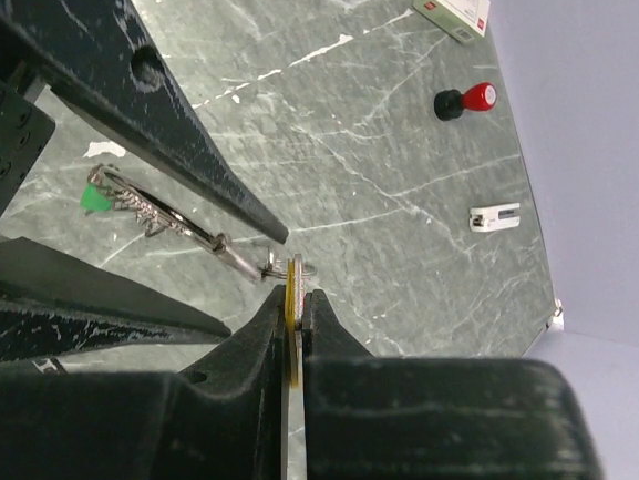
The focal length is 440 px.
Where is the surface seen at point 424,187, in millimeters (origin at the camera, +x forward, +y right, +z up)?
(600, 145, 72)

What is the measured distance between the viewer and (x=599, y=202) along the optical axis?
702mm

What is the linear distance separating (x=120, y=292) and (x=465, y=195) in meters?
0.602

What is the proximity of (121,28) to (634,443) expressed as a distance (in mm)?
807

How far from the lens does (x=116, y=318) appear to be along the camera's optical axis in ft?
0.365

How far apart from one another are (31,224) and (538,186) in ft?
2.485

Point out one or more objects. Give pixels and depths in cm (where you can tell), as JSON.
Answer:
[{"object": "green key", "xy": [94, 198], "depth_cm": 36.2}, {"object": "keyring", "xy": [166, 218]}, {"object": "yellow-orange key", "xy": [291, 284]}]

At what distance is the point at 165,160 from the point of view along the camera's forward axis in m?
0.104

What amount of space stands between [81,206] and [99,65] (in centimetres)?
32.0

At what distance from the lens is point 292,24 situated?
0.463m

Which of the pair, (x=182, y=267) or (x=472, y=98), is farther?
(x=472, y=98)

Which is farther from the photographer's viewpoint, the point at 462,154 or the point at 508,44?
the point at 508,44

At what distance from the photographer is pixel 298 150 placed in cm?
47.7

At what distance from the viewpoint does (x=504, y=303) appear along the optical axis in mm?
734

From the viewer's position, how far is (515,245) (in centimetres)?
74.4

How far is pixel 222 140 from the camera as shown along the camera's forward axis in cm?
42.5

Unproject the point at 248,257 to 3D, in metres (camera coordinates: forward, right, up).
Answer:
(0.448, -0.073, -0.018)

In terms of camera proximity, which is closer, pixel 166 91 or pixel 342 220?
pixel 166 91
